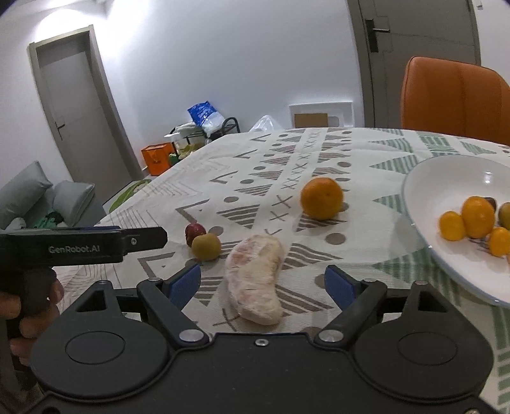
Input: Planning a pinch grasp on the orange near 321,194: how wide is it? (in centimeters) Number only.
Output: 4.1
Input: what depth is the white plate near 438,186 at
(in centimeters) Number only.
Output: 19.5
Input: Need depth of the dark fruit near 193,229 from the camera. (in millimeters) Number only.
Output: 229
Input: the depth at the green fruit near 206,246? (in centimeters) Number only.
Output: 20.7
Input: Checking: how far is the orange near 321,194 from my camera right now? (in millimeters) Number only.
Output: 214
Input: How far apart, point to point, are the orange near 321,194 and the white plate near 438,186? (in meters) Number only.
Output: 0.129
